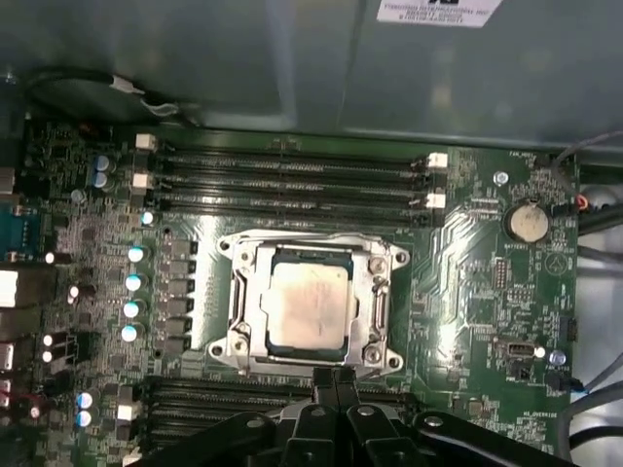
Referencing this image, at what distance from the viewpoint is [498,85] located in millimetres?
141

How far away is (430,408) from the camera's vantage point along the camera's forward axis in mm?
203

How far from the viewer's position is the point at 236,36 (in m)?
0.125

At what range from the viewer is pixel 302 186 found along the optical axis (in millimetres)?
207

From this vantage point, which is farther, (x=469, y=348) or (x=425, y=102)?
(x=469, y=348)

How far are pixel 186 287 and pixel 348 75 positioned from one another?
0.130 metres

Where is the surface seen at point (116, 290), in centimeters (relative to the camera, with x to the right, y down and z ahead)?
(-10.3, 2.8, 20.6)

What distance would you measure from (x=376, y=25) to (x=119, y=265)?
17.2cm

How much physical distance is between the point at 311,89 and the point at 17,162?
0.161 metres

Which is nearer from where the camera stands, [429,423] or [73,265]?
[429,423]

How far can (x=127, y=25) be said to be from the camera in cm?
12.4

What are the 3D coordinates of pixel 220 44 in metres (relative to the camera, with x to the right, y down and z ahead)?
(-0.030, -0.066, 0.131)

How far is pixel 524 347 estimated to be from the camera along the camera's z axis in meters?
0.193

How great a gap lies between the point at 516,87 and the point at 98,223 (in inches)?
8.16

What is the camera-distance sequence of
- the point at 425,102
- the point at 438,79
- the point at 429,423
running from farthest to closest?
the point at 425,102 > the point at 438,79 > the point at 429,423

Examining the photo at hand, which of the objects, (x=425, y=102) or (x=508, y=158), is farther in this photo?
(x=508, y=158)

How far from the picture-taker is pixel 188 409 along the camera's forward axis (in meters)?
0.201

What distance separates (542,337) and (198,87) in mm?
215

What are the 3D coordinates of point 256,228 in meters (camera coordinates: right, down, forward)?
(-0.028, -0.005, 0.207)

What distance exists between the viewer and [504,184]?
0.683 feet

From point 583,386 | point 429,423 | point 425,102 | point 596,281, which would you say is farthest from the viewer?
point 596,281

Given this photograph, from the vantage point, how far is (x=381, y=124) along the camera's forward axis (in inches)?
7.59

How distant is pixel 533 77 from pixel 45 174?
23.5 cm
